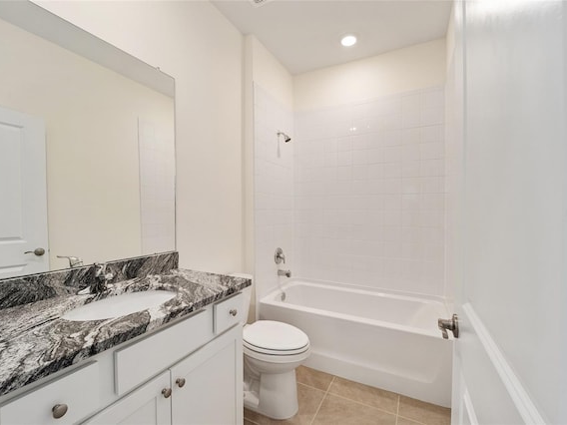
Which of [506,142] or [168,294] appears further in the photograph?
[168,294]

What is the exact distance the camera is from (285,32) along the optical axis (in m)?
2.16

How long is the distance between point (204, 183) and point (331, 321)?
139cm

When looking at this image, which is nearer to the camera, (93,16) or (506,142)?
(506,142)

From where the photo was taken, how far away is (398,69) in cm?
241

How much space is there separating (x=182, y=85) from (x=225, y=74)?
50 centimetres

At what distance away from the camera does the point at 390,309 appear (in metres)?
2.39

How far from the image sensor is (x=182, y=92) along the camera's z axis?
1.63 meters

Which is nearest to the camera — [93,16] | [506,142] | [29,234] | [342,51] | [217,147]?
[506,142]

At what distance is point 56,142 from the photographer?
1069 millimetres

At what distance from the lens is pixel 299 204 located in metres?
2.89

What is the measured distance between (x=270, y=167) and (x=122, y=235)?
4.70 ft

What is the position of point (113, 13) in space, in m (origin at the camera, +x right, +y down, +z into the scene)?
(-0.81, -0.95, 1.25)

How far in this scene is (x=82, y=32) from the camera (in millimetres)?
1135

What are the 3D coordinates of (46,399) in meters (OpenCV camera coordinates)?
(-0.54, 0.42, 0.59)

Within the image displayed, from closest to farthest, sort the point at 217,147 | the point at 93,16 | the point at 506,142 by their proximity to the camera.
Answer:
the point at 506,142 → the point at 93,16 → the point at 217,147

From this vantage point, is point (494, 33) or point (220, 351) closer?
point (494, 33)

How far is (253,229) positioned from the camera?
2.20 metres

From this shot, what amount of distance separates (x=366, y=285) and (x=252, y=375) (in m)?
1.35

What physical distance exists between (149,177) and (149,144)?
182mm

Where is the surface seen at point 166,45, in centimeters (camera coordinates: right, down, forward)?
(-69, -98, 153)

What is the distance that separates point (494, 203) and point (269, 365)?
1.48 meters

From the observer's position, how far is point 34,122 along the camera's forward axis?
1006 mm
